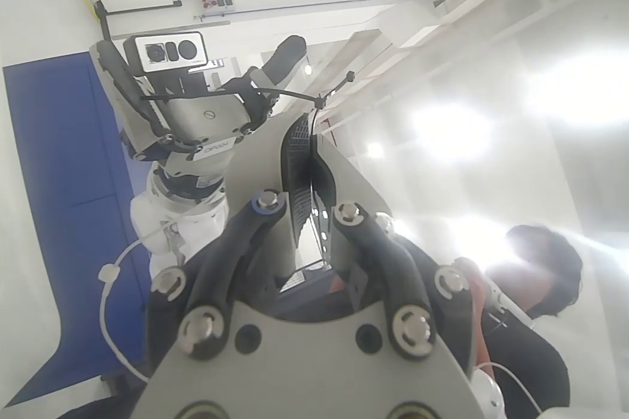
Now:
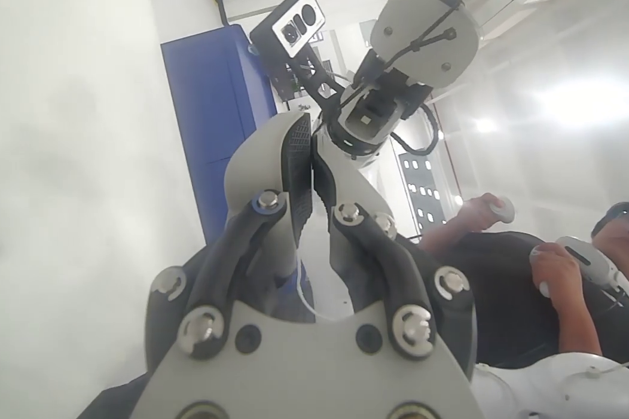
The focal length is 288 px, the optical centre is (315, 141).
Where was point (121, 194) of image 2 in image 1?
out of view
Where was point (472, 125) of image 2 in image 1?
[364, 150]
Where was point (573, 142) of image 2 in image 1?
[442, 163]
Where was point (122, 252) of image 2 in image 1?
out of view
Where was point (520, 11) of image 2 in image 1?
[397, 53]
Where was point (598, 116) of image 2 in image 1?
[460, 141]
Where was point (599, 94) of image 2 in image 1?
[459, 123]
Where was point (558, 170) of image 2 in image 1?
[433, 187]
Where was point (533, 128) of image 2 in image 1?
[412, 152]
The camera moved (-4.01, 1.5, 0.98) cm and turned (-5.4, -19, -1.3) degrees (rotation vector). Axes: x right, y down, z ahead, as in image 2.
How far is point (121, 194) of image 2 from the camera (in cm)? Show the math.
In image 1: out of view, so can't triangulate
Depth by eye ≈ 35.8 cm
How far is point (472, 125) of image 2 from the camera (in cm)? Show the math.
In image 1: (364, 150)
Lens distortion: small
Corrected for the turn = (364, 150) rotated by (5.4, 19, 1.3) degrees = (473, 124)
Disparity in x = 473 - 472 = 1 px, too small to triangulate
Depth by eye ≈ 803.1 cm
